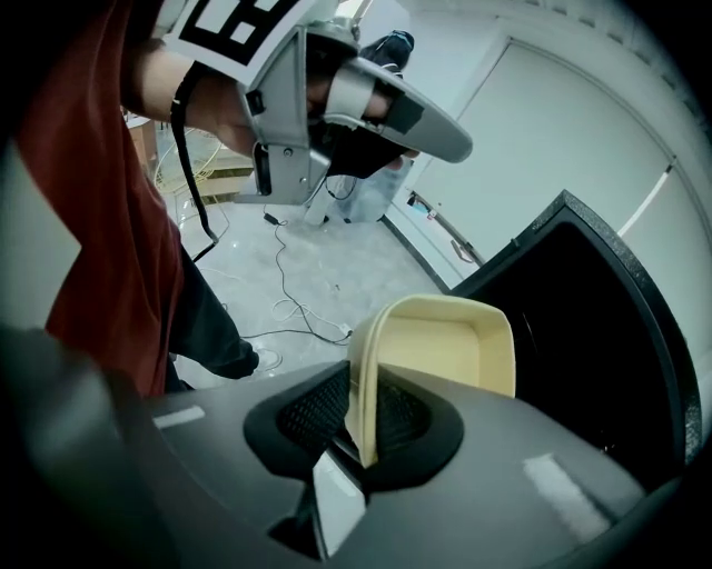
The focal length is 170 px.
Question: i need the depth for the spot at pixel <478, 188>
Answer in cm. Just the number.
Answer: 121.7

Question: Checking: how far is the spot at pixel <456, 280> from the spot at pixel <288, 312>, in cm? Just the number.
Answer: 146.4

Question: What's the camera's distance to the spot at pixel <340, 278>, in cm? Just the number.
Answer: 122.1

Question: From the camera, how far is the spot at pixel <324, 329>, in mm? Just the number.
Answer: 957

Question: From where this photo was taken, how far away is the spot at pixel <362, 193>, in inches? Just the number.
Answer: 57.4

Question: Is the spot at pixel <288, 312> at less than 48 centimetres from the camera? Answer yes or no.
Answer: No.

